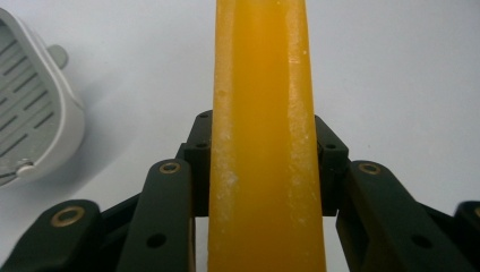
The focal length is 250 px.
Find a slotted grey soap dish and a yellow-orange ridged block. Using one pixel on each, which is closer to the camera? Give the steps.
Slotted grey soap dish: at (42, 121), depth ~ 16.7 cm
Yellow-orange ridged block: at (265, 232), depth ~ 6.8 cm
Compare the depths: 6.8 < 16.7
Closer: yellow-orange ridged block
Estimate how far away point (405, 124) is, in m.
0.221
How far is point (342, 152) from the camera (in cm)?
8.1
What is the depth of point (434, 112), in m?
0.226
